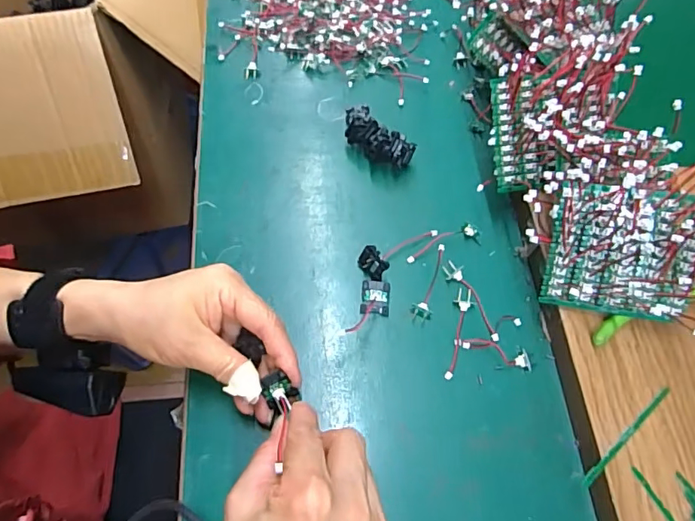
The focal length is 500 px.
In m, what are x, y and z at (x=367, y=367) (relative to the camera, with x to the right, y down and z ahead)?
(0.014, 0.075, 0.348)

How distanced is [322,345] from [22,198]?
389 millimetres

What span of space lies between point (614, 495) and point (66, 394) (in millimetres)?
349

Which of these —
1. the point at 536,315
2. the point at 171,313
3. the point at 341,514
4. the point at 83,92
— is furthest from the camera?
the point at 83,92

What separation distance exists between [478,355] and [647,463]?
11.5 cm

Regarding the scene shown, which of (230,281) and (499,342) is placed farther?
(499,342)

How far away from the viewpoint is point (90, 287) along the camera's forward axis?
1.043ft

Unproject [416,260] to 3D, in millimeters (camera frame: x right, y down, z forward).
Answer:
(53, 0, 382)

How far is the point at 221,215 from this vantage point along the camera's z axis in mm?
399

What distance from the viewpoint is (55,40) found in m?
0.483

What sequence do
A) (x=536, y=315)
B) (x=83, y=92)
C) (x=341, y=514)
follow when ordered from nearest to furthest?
(x=341, y=514), (x=536, y=315), (x=83, y=92)

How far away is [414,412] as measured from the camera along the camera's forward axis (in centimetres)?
33.2

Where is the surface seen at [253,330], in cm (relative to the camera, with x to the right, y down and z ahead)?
(-5.8, 4.3, 30.3)

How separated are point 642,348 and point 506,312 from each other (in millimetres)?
88

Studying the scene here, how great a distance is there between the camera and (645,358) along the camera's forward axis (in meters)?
0.325

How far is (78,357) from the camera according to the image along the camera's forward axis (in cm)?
32.9

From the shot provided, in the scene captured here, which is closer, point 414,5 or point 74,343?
point 74,343

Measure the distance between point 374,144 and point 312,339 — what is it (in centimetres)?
17.0

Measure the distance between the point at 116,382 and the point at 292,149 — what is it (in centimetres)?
23.0

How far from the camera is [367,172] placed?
42.3 centimetres

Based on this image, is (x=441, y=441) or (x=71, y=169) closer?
(x=441, y=441)

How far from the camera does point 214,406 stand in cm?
33.6

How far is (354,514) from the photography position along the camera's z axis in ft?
0.751
